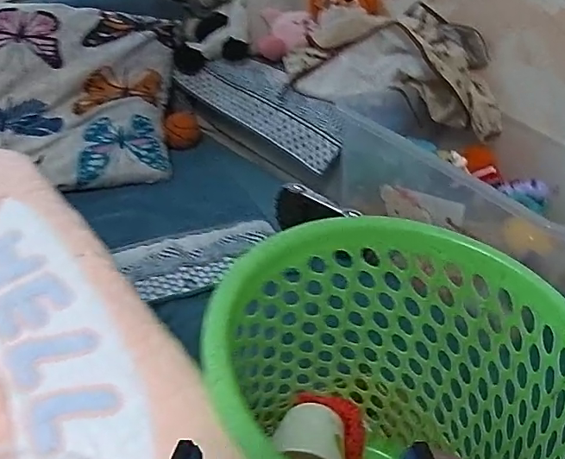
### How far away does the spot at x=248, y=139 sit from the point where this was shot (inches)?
Depth: 45.0 inches.

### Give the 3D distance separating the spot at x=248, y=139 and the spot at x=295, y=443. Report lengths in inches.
I'd say 34.0 inches.

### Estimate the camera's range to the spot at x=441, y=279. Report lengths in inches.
I'd estimate 16.1 inches.

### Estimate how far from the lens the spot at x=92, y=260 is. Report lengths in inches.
13.9 inches from the camera.

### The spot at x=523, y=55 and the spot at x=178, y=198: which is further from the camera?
The spot at x=178, y=198, by depth.

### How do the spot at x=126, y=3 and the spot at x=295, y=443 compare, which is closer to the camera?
The spot at x=295, y=443 is nearer.

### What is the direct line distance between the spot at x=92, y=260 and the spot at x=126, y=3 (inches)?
It comes to 42.3 inches.

